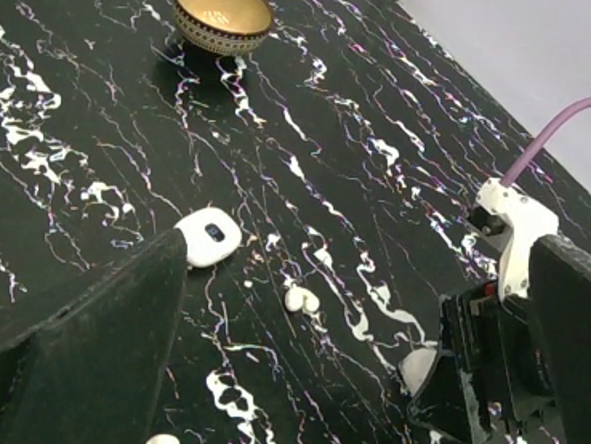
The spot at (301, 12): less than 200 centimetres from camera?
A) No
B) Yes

B

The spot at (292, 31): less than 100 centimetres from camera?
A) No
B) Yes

B

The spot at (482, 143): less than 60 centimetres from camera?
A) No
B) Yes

A

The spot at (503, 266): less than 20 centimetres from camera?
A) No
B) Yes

A

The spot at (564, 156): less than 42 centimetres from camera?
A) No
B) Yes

A

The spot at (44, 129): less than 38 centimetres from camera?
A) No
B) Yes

A

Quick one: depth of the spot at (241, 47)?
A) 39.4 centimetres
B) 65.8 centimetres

B

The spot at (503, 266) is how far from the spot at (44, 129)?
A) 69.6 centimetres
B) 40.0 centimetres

B

